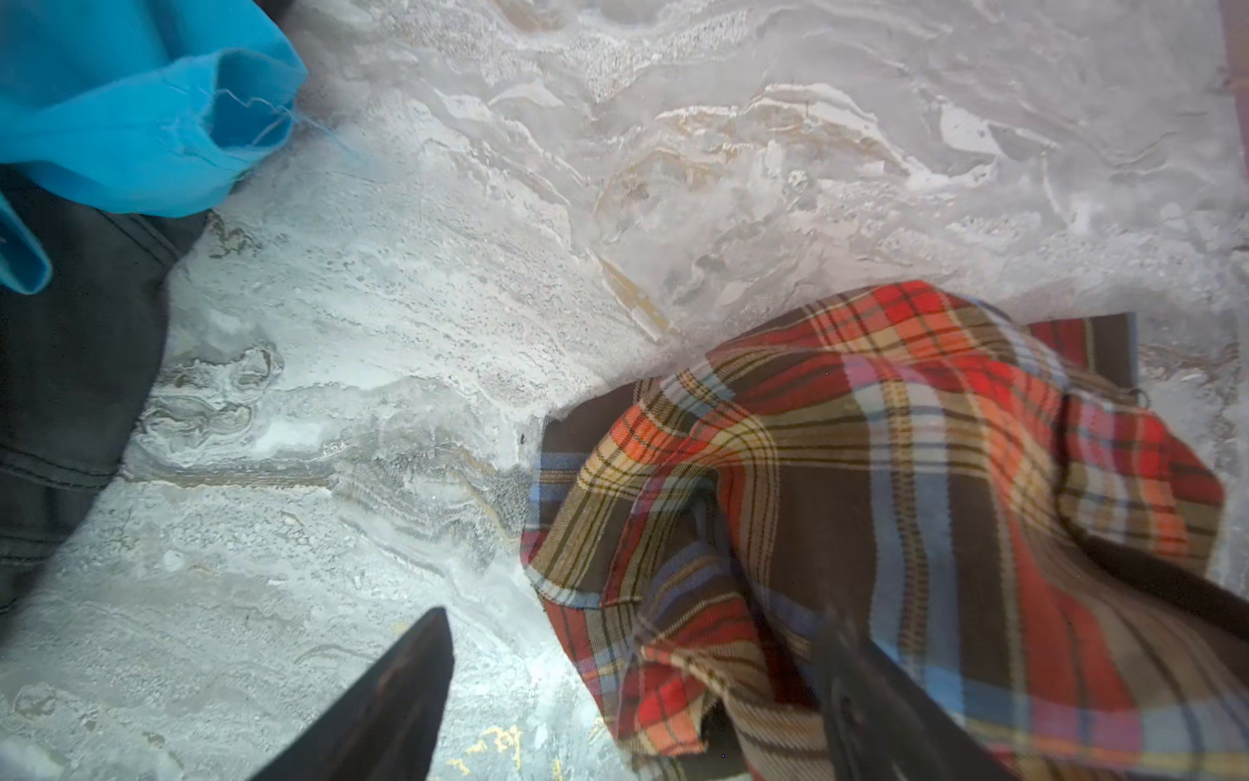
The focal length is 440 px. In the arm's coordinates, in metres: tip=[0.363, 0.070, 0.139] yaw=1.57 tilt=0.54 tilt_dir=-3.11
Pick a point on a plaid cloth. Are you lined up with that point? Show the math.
Plaid cloth: pixel (882, 462)
Spot straight below the gripper: (625, 520)
Gap right in the picture ≈ 0.070 m
Gap up in the picture ≈ 0.031 m
Picture right, in the arm's axes = (cos(yaw), sin(yaw)) = (cos(1.57), sin(1.57)) = (0.001, 1.000)
Picture up, in the arm's axes = (-sin(yaw), cos(yaw)) = (-1.000, 0.001)
Move = gap right * picture right + gap up * picture up = 0.070 * (0.001, 1.000) + 0.031 * (-1.000, 0.001) = (-0.031, 0.070) m
Target = tip + move = (0.363, 0.070) + (-0.031, 0.070) = (0.332, 0.140) m
Distance to move = sqrt((-0.031)^2 + 0.070^2) = 0.077 m
Lined up (within 0.02 m)? 0.077 >= 0.02, so no
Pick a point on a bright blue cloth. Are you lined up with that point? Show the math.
Bright blue cloth: pixel (145, 90)
Spot straight below the gripper: (625, 520)
Gap right in the picture ≈ -0.154 m
Gap up in the picture ≈ 0.140 m
Picture right, in the arm's axes = (cos(yaw), sin(yaw)) = (cos(1.57), sin(1.57)) = (0.001, 1.000)
Picture up, in the arm's axes = (-sin(yaw), cos(yaw)) = (-1.000, 0.001)
Move = gap right * picture right + gap up * picture up = -0.154 * (0.001, 1.000) + 0.140 * (-1.000, 0.001) = (-0.140, -0.154) m
Target = tip + move = (0.363, 0.070) + (-0.140, -0.154) = (0.223, -0.084) m
Distance to move = sqrt((-0.140)^2 + (-0.154)^2) = 0.208 m
Lined up (within 0.02 m)? 0.208 >= 0.02, so no
